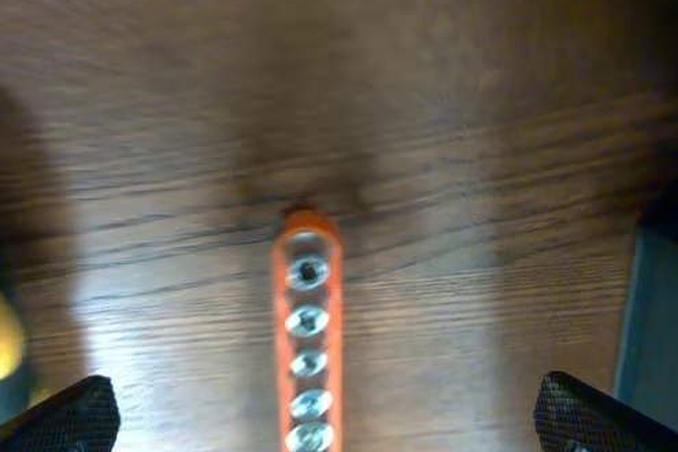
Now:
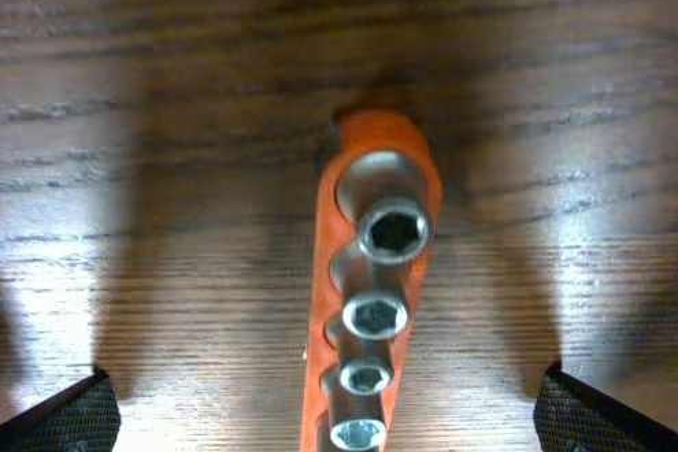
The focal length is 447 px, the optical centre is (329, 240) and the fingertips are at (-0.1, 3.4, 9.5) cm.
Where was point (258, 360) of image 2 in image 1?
[250, 375]
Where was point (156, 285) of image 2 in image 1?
[182, 322]
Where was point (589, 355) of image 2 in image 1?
[474, 355]
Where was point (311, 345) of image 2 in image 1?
[282, 353]
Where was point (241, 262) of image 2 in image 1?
[235, 303]
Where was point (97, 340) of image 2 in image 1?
[140, 366]
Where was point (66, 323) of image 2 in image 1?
[120, 354]
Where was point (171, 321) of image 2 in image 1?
[191, 347]
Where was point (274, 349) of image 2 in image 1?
[261, 365]
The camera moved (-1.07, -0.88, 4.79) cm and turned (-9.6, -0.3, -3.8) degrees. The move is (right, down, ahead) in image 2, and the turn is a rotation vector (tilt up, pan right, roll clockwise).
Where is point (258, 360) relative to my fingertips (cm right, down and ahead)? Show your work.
Match in image 1: (250, 375)
Lens distortion: small
Without the rotation = (250, 375) rotated by (9.6, 0.3, 3.8) degrees = (249, 291)
Shift in y = 291 - 360 = -69 px
Pixels from centre = 291 - 240 = 51 px
Depth = (focal length * move down - pixels from centre * move ahead) / shift = (447 * (-0.88) - 51 * 4.79) / (-69) = (-393.36 - 244.29) / (-69) = -637.65 / (-69) = 9.2 cm
Right of the camera = (x - centre x) * depth / focal length = (258 - 329) * 9.2 / 447 = -1.5 cm
Down from the camera = (y - centre y) * depth / focal length = (360 - 240) * 9.2 / 447 = 2.5 cm
From the fingertips = (right, down, depth) - fingertips = (-1.5, 2.5, 9.2) - (-0.1, 3.4, 9.5) = (-1.4, -0.9, -0.3) cm
Is that point where the fingertips would close? yes
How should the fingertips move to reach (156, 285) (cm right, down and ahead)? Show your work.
Match in image 1: (182, 322)
Lens distortion: small
Without the rotation = (182, 322) rotated by (9.6, 0.3, 3.8) degrees = (184, 237)
Shift in y = 237 - 285 = -48 px
Pixels from centre = 237 - 240 = -3 px
Depth = (focal length * move down - pixels from centre * move ahead) / shift = (447 * (-0.88) - (-3) * 4.79) / (-48) = (-393.36 - (-14.37)) / (-48) = -378.99 / (-48) = 7.9 cm
Right of the camera = (x - centre x) * depth / focal length = (156 - 329) * 7.9 / 447 = -3.1 cm
Down from the camera = (y - centre y) * depth / focal length = (285 - 240) * 7.9 / 447 = 0.8 cm
From the fingertips = (right, down, depth) - fingertips = (-3.1, 0.8, 7.9) - (-0.1, 3.4, 9.5) = (-3.0, -2.6, -1.6) cm
Is that point where the fingertips would close? no
